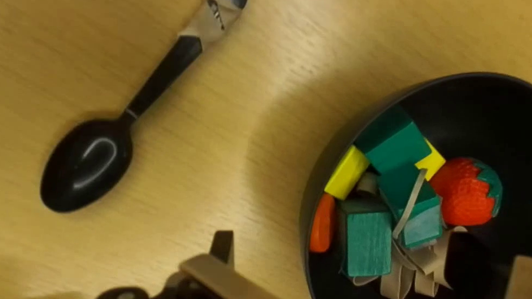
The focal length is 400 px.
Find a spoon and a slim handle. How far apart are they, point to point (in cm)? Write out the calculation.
Spoon: at (90, 157), depth ≈ 21.1 cm
Slim handle: at (186, 50), depth ≈ 20.5 cm
Difference in the image plane ≈ 7.6 cm
Depth difference = 21.1 - 20.5 = 0.6 cm
Total distance = sqrt(difference in the image plane^2 + depth difference^2) = sqrt(7.6^2 + 0.6^2) = 7.6 cm
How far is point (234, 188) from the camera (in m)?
0.253
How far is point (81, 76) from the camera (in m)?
0.215
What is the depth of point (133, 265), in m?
0.256
